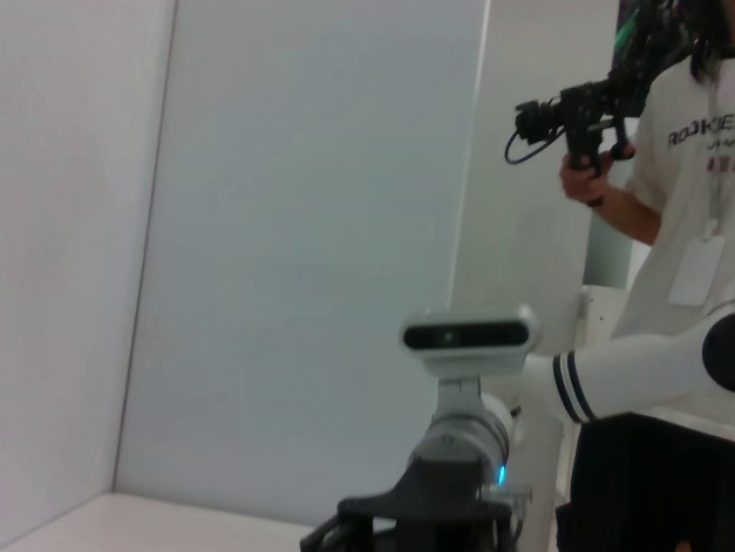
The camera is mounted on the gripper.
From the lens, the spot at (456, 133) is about 875 millimeters away.
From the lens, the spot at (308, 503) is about 903 millimeters away.
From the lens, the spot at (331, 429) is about 899 millimeters away.
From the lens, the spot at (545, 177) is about 1911 millimeters away.
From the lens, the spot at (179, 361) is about 912 millimeters away.
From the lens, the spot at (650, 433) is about 1004 millimeters away.
